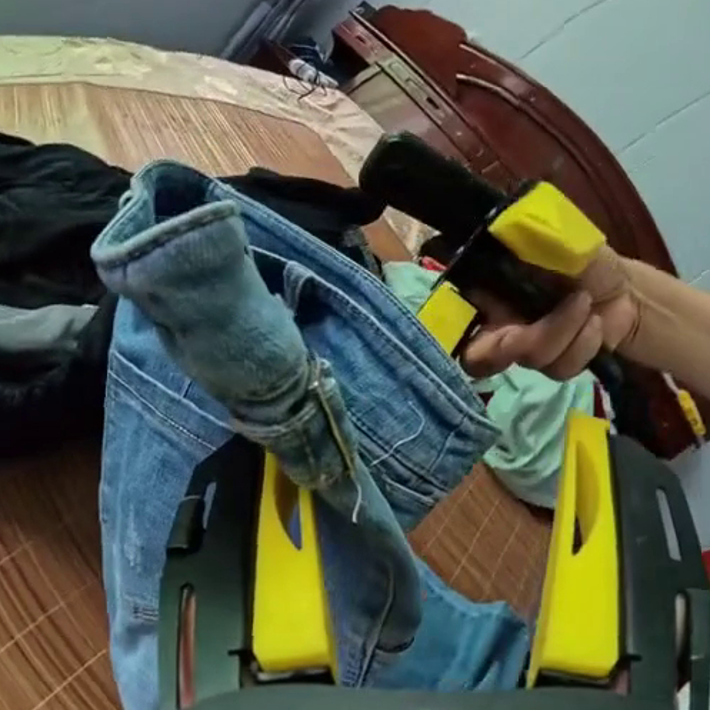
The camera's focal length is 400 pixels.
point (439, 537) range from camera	90.1 cm
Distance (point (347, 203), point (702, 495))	289.1 cm
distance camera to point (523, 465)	109.4 cm
